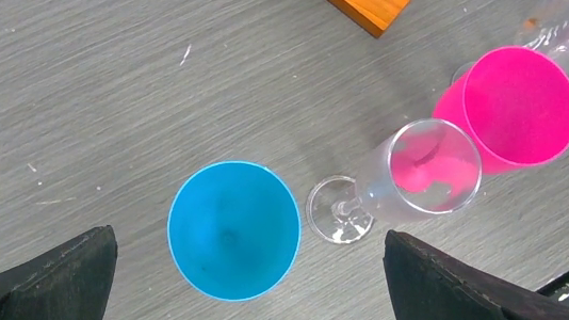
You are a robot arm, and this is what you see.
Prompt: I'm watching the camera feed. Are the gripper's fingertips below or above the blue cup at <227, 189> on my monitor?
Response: below

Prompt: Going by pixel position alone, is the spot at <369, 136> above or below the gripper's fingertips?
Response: above

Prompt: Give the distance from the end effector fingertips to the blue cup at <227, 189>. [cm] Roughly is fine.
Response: 19

